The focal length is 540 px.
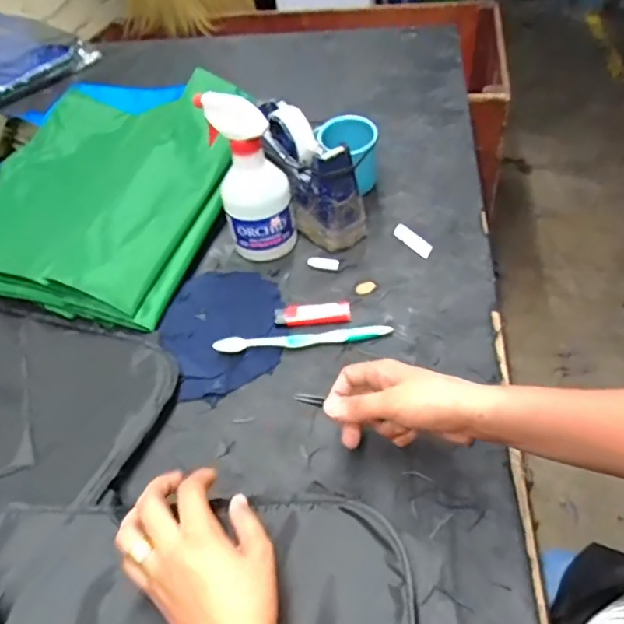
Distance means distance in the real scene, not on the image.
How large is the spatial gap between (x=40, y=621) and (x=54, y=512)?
0.08 meters

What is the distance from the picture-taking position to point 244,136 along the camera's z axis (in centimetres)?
56.7

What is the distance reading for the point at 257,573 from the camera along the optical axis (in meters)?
0.34

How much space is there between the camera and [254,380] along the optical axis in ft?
1.78

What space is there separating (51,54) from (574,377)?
1.44 m

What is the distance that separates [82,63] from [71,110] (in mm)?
331

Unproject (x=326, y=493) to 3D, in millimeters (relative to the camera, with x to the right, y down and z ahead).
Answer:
(11, 143, 427)

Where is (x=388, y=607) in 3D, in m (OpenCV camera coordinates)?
(0.052, 0.201, 0.370)

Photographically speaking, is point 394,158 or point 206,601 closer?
point 206,601

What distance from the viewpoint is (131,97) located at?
0.97m

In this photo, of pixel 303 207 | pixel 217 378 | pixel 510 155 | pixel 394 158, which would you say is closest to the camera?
pixel 217 378

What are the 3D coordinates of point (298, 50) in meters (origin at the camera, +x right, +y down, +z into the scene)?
(-0.026, -0.508, 1.054)

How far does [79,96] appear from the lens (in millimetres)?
882

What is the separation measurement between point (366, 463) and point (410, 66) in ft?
2.47

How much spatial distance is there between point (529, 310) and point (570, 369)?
0.750 ft

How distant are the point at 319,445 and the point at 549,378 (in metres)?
1.14

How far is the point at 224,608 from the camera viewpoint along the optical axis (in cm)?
32.2

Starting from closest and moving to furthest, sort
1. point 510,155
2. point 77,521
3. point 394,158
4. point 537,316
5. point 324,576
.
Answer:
1. point 324,576
2. point 77,521
3. point 394,158
4. point 537,316
5. point 510,155

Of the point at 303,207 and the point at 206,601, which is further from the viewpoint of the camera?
the point at 303,207

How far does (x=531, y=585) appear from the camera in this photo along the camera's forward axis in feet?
1.28

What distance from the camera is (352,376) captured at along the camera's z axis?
1.481 ft

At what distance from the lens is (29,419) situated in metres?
0.52

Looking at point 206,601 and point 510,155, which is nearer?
point 206,601
